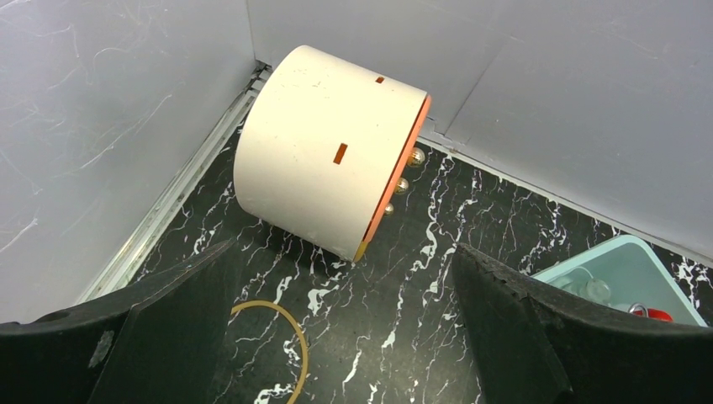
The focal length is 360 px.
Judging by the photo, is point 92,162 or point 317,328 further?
point 317,328

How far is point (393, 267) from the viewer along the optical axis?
1.921ft

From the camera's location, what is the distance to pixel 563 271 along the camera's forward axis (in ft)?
1.556

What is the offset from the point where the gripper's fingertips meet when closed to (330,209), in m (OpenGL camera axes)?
(-0.018, 0.014, -0.247)

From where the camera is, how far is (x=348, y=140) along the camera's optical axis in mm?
376

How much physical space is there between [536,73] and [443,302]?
369 mm

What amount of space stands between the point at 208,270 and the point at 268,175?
292 millimetres

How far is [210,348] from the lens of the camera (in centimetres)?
11.9

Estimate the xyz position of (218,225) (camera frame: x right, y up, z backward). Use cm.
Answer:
(-20.9, -3.2, -57.5)

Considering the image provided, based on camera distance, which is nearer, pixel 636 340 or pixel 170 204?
pixel 636 340

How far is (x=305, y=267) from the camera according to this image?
56.7cm

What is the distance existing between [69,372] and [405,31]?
58.3 cm

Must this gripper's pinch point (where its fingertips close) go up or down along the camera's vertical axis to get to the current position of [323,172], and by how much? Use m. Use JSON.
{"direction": "up", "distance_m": 0.053}

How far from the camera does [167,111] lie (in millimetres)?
536

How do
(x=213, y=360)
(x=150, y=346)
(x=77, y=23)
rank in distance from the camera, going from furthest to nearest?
(x=77, y=23) → (x=213, y=360) → (x=150, y=346)

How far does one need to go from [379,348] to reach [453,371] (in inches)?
4.50

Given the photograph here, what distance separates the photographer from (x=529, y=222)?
65.2 centimetres

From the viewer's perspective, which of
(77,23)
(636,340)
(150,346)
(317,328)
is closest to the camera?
(636,340)

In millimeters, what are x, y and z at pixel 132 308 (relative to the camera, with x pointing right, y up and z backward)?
(-47, -22, -78)

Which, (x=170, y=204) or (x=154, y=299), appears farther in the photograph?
(x=170, y=204)

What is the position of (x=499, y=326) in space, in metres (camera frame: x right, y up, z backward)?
(0.042, -0.034, -0.102)

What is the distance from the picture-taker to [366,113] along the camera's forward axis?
38.6cm

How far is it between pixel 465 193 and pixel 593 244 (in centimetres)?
24.9

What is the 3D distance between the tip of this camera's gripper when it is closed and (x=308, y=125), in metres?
0.257

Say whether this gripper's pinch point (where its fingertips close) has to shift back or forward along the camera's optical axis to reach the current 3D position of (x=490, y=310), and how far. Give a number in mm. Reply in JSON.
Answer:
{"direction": "back", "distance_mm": 41}

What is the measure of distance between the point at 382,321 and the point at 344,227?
8.47 inches

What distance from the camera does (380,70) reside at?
2.046 ft
